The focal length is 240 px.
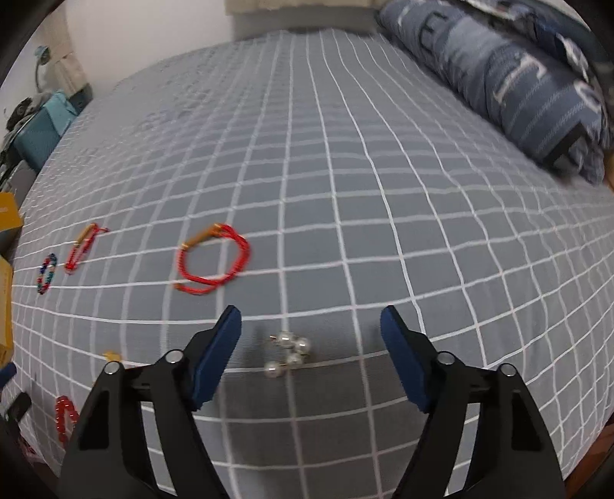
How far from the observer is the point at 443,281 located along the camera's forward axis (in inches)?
6.86

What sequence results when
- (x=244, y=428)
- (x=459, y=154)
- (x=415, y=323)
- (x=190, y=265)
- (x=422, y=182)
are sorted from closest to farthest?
(x=244, y=428)
(x=415, y=323)
(x=190, y=265)
(x=422, y=182)
(x=459, y=154)

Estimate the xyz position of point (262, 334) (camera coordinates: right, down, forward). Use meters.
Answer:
(-0.036, 0.059, 0.157)

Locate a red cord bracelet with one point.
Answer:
(213, 261)

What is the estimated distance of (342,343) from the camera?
15.4cm

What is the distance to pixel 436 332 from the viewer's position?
15.3 centimetres

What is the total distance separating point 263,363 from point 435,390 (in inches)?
4.60

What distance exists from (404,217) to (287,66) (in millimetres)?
581

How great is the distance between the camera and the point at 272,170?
0.255m

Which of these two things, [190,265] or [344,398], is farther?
[190,265]

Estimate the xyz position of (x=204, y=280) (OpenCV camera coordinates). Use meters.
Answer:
(-0.088, 0.024, 0.176)

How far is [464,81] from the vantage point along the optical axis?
14.31 inches

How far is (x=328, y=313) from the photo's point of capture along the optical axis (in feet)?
0.541

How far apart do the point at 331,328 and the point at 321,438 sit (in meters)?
0.080

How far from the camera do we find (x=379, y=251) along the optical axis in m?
0.192

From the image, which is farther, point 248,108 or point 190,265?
point 248,108

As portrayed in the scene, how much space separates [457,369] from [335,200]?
0.184 m

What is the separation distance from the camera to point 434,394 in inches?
2.38
